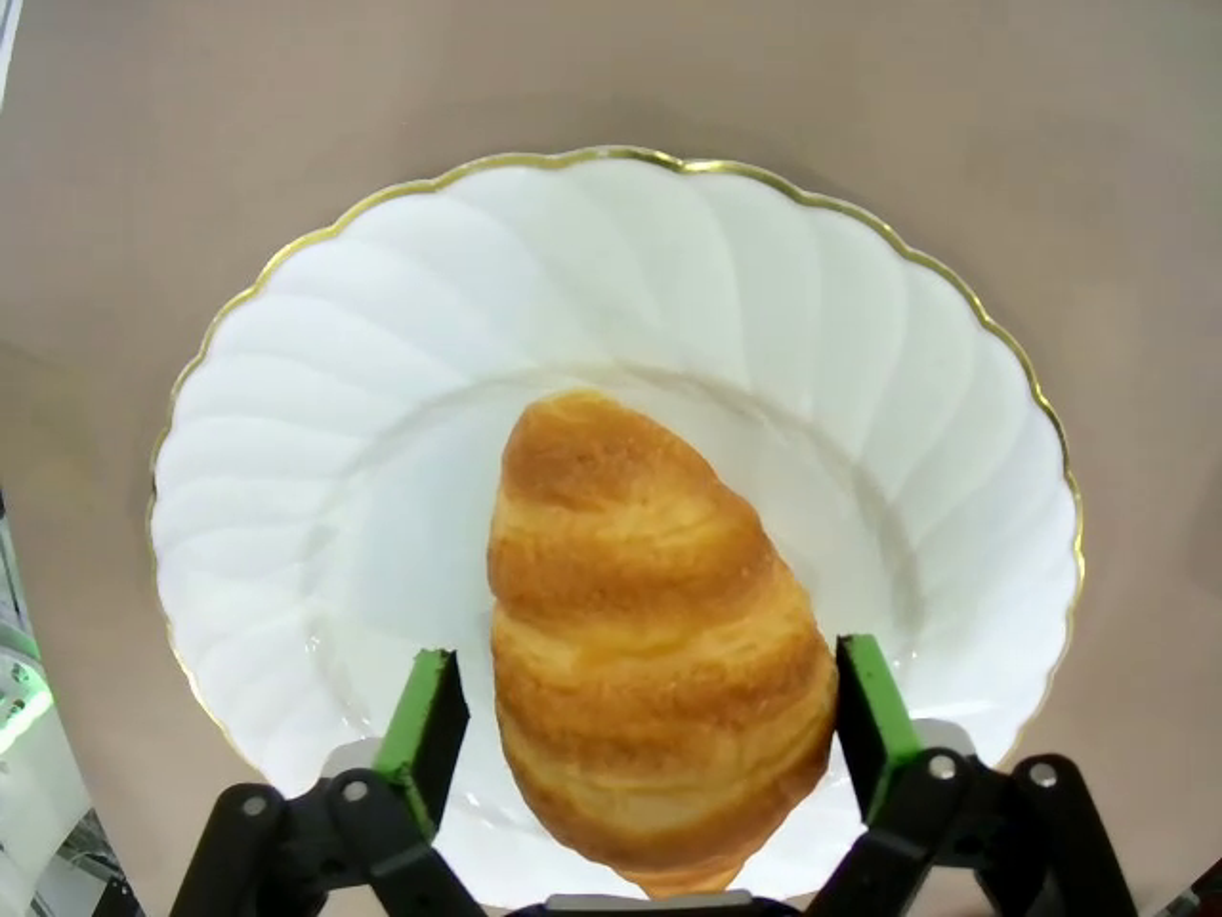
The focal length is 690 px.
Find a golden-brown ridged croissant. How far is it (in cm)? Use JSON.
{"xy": [663, 663], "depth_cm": 10.9}
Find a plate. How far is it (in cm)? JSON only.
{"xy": [753, 310], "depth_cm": 11.0}
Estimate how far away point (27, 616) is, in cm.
17.8
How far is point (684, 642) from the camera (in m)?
0.110
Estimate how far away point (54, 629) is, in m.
0.179
